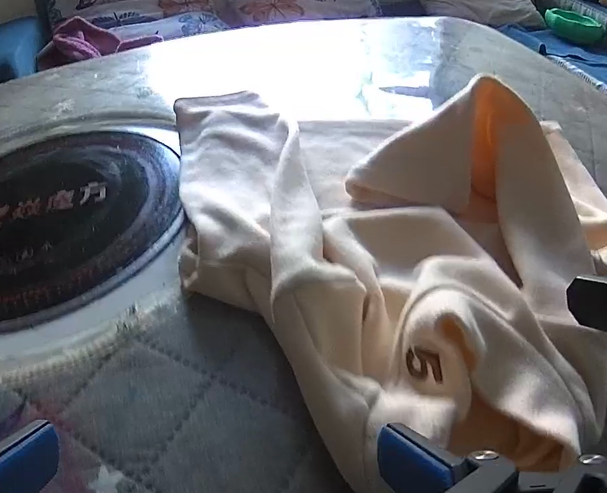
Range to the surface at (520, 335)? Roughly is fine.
19 centimeters
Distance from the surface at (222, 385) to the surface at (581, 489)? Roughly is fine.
16 centimeters
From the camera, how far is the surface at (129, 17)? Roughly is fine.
155 centimeters
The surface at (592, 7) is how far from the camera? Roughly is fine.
179 centimeters
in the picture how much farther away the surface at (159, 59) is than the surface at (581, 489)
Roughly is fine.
46 centimeters
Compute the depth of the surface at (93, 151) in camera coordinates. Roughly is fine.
38 centimeters
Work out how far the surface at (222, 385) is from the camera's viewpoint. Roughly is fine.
21 centimeters
